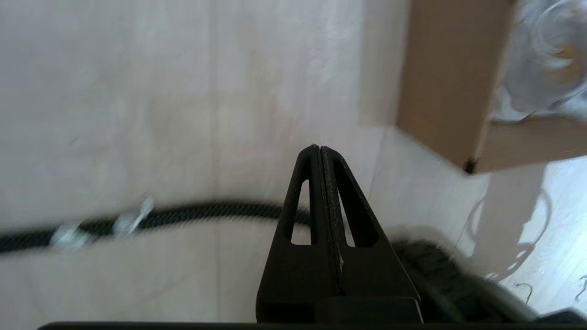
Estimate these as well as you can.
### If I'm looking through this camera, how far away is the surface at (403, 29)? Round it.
Approximately 31 cm

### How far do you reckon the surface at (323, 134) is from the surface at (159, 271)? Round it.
Approximately 27 cm

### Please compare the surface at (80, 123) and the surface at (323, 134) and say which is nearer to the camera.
The surface at (80, 123)

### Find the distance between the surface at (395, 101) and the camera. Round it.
Approximately 35 cm

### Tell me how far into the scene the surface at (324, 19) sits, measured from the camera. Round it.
Approximately 29 cm

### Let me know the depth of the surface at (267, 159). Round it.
Approximately 34 cm

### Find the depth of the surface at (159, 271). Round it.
Approximately 37 cm

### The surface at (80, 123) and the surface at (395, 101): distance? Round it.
Approximately 33 cm

